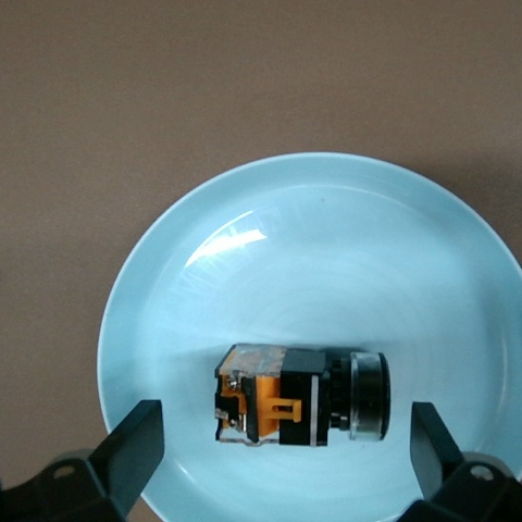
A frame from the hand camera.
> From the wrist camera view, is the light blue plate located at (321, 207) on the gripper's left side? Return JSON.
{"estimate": false}
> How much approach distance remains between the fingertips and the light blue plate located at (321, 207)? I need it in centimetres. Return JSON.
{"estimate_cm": 1.8}
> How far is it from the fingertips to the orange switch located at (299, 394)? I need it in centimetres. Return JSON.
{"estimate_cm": 1.7}
